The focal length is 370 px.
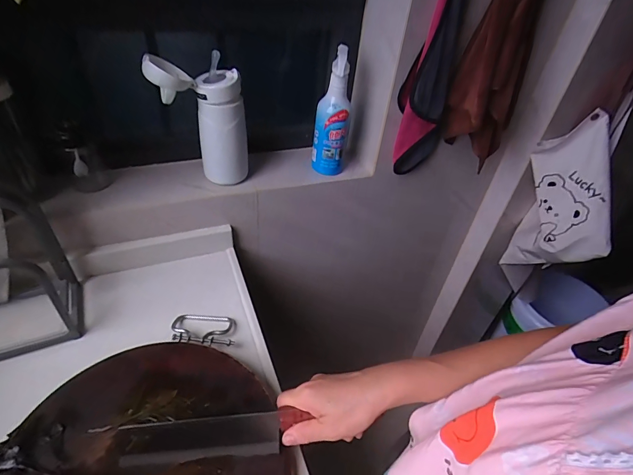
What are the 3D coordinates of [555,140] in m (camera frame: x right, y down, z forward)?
(0.496, -0.201, 0.765)

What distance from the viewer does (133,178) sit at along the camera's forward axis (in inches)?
26.98

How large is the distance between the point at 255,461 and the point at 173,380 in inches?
5.72

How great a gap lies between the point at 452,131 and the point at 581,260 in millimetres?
392

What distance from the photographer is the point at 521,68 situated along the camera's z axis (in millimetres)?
644

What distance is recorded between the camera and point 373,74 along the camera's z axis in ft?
2.580

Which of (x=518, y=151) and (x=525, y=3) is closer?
(x=525, y=3)

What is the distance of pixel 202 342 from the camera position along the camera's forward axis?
0.542 metres

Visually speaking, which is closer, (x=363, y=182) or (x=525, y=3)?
(x=525, y=3)

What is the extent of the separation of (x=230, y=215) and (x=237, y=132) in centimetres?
15.5

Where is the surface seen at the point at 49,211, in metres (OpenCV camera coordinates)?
(-0.421, -0.041, 0.581)

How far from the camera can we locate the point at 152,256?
669mm

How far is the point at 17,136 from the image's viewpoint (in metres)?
0.554

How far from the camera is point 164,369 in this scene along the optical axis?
1.569 feet

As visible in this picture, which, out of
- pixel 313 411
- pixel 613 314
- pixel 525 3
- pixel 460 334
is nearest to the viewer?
pixel 613 314

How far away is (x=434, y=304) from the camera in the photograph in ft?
3.747

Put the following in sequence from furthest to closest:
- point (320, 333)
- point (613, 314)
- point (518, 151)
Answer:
point (320, 333) > point (518, 151) > point (613, 314)

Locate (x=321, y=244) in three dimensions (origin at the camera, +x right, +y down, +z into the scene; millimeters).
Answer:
(11, 15, 855)

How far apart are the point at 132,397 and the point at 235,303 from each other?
0.215 metres

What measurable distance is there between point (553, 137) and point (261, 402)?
30.07 inches

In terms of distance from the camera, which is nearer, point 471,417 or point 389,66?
point 471,417

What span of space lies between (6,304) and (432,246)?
912 millimetres

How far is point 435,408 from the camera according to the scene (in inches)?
14.15
